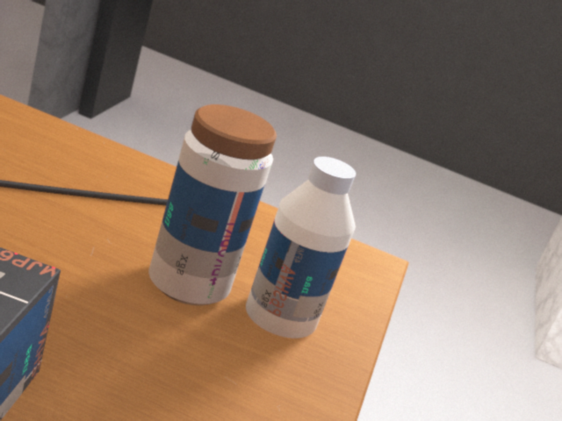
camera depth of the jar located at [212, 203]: 56.6 cm
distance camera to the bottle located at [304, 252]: 57.8 cm
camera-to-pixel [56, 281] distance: 46.9 cm
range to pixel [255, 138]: 55.6 cm
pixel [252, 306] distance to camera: 61.6 cm
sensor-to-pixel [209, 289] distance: 60.0 cm
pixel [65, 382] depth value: 50.1 cm
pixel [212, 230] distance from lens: 57.5 cm
